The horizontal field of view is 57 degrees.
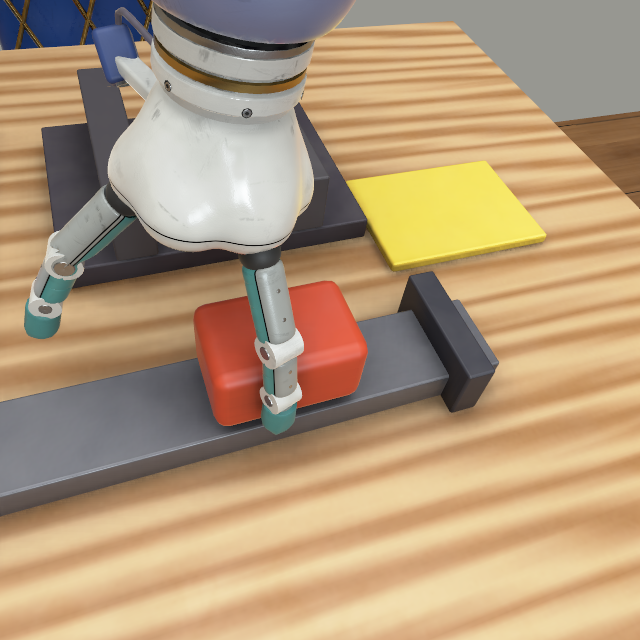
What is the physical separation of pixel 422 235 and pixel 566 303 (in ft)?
0.421

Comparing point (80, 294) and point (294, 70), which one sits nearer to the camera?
point (294, 70)

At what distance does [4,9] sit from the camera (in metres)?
0.999

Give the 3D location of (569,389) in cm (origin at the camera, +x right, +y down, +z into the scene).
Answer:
(17.9, 5.0, 42.0)

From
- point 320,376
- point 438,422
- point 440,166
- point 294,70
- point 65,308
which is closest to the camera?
point 294,70

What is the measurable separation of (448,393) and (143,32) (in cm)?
27.5

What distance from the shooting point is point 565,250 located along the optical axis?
0.513m

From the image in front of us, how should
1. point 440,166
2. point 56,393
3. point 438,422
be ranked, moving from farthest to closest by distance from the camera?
point 440,166 → point 438,422 → point 56,393

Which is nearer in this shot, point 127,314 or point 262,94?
point 262,94

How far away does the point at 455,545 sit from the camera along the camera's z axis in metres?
0.341

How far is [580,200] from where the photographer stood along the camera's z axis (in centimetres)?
56.1

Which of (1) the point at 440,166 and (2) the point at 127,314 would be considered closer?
(2) the point at 127,314

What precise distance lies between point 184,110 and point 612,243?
0.439 m

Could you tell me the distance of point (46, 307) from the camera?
0.989 ft

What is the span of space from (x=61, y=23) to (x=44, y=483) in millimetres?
993

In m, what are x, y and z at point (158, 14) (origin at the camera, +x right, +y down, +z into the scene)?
(-0.055, -0.105, 0.201)

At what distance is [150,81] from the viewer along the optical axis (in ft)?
0.909

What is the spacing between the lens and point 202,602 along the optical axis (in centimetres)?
30.8

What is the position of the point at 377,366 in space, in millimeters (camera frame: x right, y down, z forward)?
(38, 31, 384)

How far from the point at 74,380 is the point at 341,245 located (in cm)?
23.1

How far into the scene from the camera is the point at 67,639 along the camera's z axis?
29.1 centimetres

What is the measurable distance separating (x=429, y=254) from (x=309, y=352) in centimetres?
19.9

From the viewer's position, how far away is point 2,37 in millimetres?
1042
